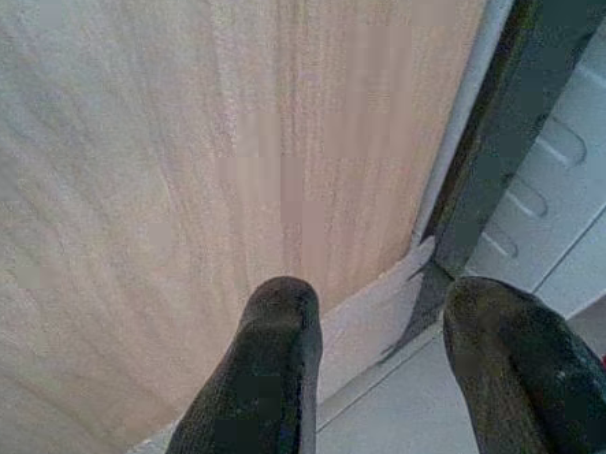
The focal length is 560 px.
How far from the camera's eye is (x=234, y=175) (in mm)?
237

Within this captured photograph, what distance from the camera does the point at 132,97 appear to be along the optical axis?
0.576 feet

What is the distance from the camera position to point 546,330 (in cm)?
7.1

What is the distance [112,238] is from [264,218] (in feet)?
0.270

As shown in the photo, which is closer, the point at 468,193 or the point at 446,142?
the point at 446,142

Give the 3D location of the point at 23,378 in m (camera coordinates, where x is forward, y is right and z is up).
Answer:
(0.246, -0.127, -0.069)

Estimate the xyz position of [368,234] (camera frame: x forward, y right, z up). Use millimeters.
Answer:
(379, 46, -6)

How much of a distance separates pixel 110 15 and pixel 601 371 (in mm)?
146

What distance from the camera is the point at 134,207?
0.693 feet

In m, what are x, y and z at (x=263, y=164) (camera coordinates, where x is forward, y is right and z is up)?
(0.244, -0.018, 0.027)

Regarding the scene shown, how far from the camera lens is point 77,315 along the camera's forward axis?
0.779 feet

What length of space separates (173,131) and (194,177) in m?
0.029

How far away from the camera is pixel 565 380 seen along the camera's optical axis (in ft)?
0.204

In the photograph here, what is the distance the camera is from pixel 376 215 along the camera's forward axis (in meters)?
0.366

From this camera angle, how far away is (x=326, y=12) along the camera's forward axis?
20.2 centimetres

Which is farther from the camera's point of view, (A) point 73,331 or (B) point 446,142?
(B) point 446,142

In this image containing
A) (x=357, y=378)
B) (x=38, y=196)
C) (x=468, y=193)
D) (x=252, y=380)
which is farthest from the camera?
(x=357, y=378)

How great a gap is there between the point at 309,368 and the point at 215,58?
0.138m

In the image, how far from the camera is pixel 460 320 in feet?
0.283

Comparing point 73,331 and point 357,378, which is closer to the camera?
point 73,331

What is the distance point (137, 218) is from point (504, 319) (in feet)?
0.559

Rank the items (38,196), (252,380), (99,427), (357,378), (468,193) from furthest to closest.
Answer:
(357,378) → (468,193) → (99,427) → (38,196) → (252,380)

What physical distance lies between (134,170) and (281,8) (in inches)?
2.99
